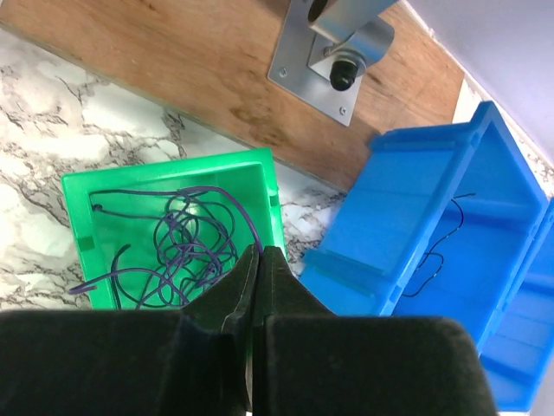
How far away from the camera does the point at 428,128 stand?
0.29 meters

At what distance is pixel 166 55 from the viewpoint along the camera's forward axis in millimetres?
246

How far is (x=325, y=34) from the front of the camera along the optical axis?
262 mm

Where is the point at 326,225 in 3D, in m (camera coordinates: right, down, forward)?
(0.049, 0.014, 0.352)

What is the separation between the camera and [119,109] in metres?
0.24

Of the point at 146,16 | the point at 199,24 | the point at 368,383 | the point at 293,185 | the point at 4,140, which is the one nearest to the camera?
the point at 368,383

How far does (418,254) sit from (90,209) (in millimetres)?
211

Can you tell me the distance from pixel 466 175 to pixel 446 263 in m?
0.10

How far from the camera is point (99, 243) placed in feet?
0.56

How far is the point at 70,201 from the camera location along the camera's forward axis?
16.3 cm

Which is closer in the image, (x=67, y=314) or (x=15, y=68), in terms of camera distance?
(x=67, y=314)

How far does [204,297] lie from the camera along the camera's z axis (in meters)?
0.09

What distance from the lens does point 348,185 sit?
351mm

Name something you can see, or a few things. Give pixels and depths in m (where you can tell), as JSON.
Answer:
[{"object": "green bin", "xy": [86, 208], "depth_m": 0.166}, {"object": "thin black wire", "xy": [440, 255]}]

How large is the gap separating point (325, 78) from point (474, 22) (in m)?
0.24

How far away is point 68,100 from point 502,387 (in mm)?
530

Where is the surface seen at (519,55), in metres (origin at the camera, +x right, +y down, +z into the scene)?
(0.313, -0.204, 0.436)
